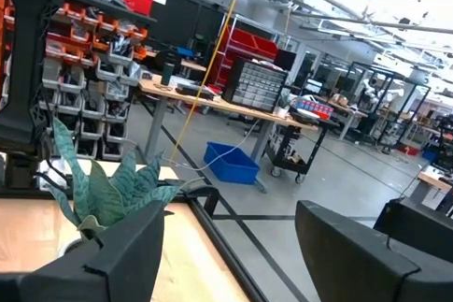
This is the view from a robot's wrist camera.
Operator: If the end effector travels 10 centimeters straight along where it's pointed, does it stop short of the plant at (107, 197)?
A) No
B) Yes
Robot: B) Yes
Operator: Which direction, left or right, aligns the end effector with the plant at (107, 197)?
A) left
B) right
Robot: A) left
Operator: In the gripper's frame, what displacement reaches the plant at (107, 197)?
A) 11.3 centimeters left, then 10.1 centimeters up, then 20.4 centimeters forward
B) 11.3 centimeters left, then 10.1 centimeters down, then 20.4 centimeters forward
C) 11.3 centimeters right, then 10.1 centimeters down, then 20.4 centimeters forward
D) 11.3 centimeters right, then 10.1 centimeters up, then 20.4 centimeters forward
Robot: B) 11.3 centimeters left, then 10.1 centimeters down, then 20.4 centimeters forward
